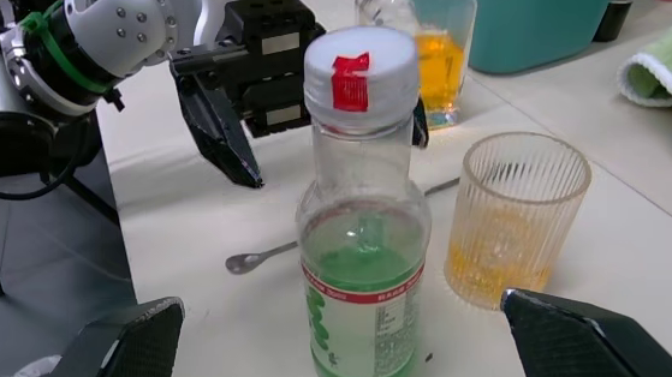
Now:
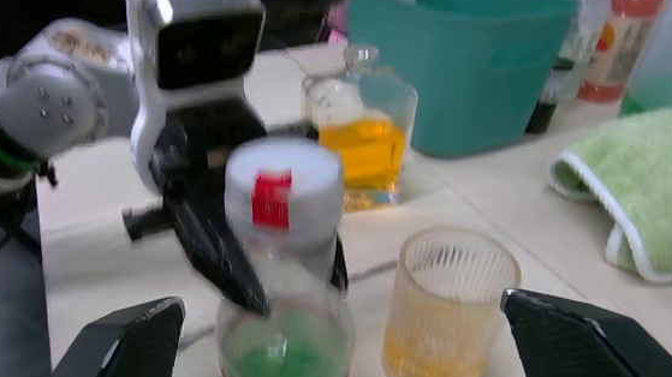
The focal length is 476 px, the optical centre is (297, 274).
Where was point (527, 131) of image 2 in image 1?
[595, 39]
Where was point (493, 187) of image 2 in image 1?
[557, 101]
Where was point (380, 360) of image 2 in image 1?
[443, 272]
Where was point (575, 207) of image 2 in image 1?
[649, 114]
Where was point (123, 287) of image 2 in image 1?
[191, 215]
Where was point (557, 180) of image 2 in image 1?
[629, 87]
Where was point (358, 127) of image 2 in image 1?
hidden
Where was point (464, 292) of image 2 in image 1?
[530, 199]
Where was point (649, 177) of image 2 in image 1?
out of view
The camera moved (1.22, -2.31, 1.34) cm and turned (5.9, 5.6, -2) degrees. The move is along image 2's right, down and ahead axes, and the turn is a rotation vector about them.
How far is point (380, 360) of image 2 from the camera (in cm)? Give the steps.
Match in image 1: (443, 272)
Lens distortion: small
Corrected for the turn = (443, 272) rotated by (-5.9, -5.6, 2) degrees = (393, 325)
Parallax in y = 325 - 360 = -35 px
Pixels from centre = 325 - 274 = 51 px
Depth = (focal length * move down - pixels from centre * move ahead) / parallax = (476 * (-2.31) - 51 * 1.34) / (-35) = (-1099.56 - 68.34) / (-35) = -1167.9 / (-35) = 33.4 cm
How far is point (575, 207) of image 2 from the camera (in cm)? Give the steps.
Match in image 1: (649, 114)
Lens distortion: too large to triangulate
Depth by eye ≈ 46.9 cm
